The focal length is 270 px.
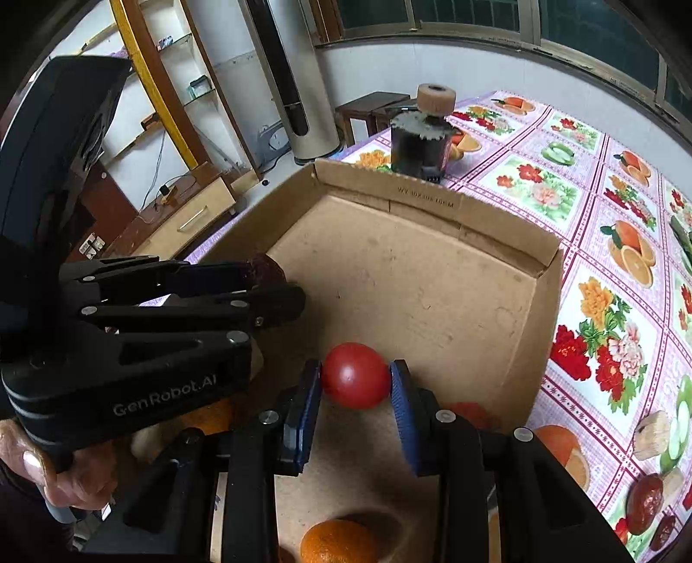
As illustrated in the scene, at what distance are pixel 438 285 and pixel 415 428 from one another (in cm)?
10.9

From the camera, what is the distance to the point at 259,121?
1585 mm

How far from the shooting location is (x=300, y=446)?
0.07 meters

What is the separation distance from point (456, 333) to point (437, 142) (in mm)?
157

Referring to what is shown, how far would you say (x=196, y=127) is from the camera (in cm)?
130.9

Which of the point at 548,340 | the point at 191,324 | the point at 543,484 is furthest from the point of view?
the point at 548,340

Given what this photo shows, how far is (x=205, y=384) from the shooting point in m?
0.06

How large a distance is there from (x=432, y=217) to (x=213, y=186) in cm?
158.5

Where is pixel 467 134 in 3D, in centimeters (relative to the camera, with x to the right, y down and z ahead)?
(14.8, -21.0, 27.4)

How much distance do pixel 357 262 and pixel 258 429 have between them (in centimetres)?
13.4

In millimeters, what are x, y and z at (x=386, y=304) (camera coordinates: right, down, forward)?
(20, 4, 162)

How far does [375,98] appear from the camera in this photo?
3.851ft

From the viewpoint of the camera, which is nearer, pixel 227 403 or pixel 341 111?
pixel 227 403

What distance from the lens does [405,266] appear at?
0.574 feet

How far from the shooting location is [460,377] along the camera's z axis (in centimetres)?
13.2

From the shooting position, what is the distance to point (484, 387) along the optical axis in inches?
4.99

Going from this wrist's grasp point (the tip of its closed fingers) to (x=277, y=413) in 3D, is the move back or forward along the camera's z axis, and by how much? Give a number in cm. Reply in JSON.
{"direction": "back", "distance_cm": 5.0}

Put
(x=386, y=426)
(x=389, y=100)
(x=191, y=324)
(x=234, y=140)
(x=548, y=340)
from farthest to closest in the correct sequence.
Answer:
(x=234, y=140), (x=389, y=100), (x=386, y=426), (x=548, y=340), (x=191, y=324)

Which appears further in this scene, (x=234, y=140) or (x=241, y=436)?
(x=234, y=140)

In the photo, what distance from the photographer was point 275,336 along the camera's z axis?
162 mm

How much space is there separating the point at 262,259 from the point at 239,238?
2.02 inches

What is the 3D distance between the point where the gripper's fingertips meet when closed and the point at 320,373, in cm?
2.2

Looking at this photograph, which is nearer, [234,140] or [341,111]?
[341,111]

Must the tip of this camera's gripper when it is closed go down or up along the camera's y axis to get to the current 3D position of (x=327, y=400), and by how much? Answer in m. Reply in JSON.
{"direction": "down", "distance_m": 0.019}

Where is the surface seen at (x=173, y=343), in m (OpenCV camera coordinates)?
(-0.050, 0.013, 0.061)

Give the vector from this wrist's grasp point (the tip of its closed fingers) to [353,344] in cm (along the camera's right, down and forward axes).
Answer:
(-0.1, -1.6, -1.2)

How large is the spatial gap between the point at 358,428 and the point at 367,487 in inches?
1.31
